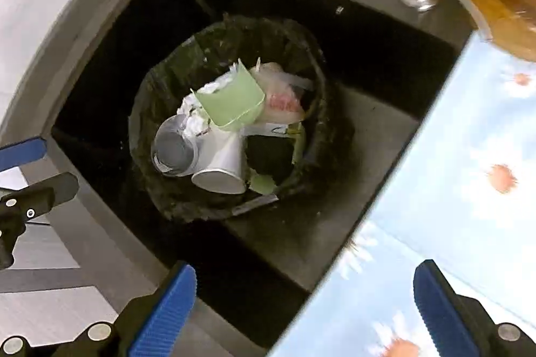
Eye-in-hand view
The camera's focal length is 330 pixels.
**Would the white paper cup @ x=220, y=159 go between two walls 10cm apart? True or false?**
true

